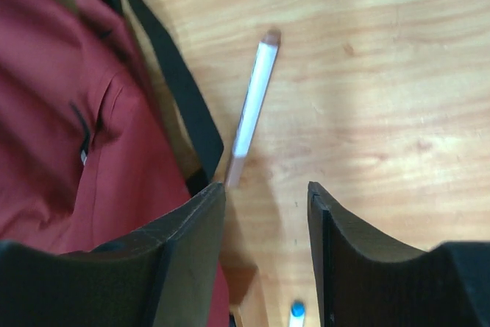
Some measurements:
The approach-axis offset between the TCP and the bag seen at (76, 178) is 4.5 centimeters.
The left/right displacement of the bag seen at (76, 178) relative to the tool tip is 13.7 centimeters to the left.
